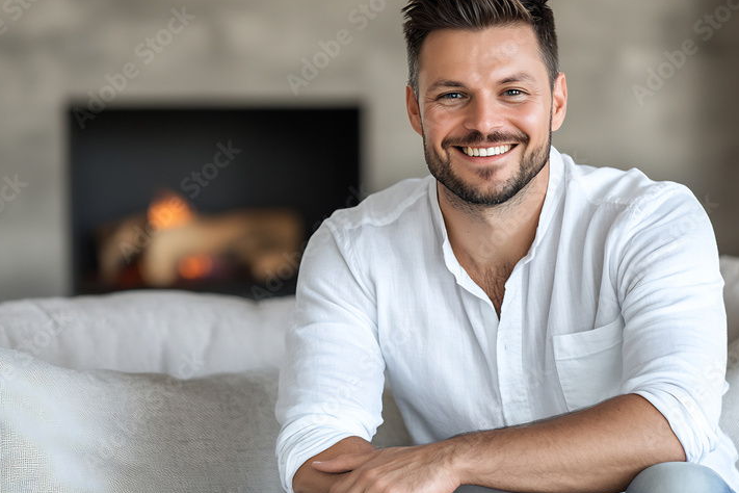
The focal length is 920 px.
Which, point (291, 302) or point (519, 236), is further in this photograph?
point (291, 302)

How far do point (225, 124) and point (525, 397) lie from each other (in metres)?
3.03

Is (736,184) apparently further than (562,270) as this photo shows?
Yes

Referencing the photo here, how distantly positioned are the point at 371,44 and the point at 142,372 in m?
2.76

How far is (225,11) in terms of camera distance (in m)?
4.03

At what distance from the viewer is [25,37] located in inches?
157

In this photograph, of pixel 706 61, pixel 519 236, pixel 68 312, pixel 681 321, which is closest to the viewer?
pixel 681 321

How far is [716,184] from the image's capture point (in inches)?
160

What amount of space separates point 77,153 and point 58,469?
119 inches

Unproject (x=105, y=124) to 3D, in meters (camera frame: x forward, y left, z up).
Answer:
(4.11, 1.16, 0.54)

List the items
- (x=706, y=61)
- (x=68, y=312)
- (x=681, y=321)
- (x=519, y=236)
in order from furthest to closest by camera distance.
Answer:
(x=706, y=61) → (x=68, y=312) → (x=519, y=236) → (x=681, y=321)

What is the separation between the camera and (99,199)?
417cm

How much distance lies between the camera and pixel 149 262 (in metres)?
4.13

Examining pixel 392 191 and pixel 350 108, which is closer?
pixel 392 191

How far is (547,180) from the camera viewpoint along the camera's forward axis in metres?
1.44

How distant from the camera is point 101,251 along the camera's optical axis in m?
4.16

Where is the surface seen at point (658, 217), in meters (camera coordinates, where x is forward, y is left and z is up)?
(1.32, -0.42, 0.04)

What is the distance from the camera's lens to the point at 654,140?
4.04 meters

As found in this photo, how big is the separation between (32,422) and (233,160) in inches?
116

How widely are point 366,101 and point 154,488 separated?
2.87m

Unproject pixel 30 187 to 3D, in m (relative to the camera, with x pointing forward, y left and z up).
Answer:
(4.04, 1.46, 0.25)

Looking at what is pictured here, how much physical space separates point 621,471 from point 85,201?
3.45 meters

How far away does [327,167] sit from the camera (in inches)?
165
